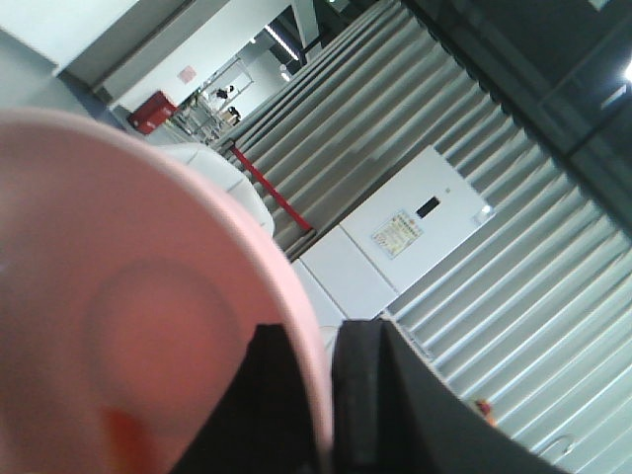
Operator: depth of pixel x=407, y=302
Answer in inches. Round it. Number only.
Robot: 139
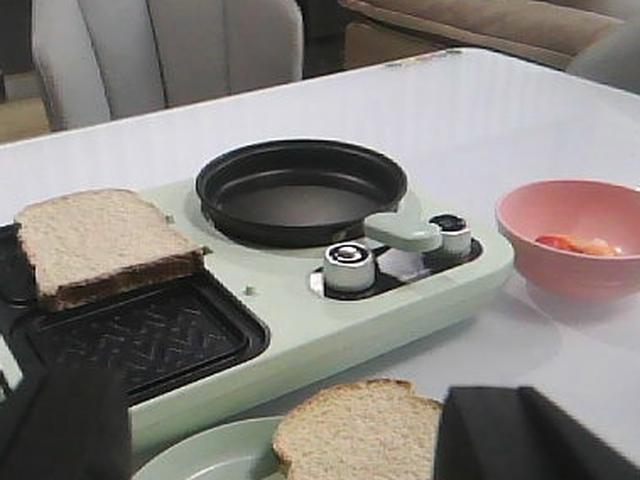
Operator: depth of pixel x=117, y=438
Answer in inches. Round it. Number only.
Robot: 4
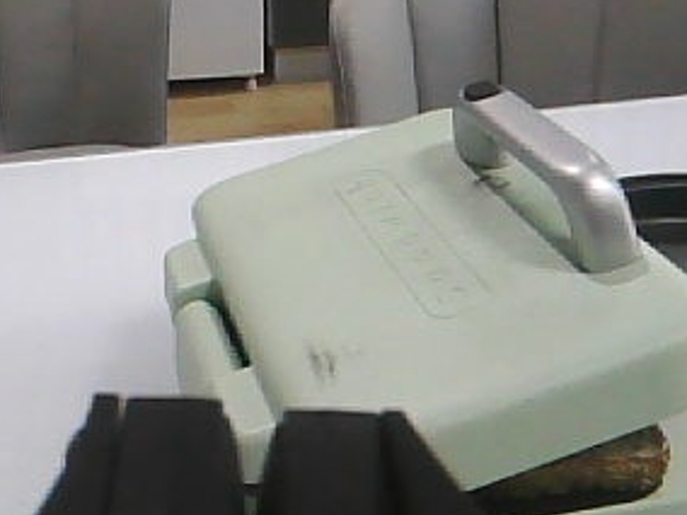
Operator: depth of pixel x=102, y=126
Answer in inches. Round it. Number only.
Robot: 70
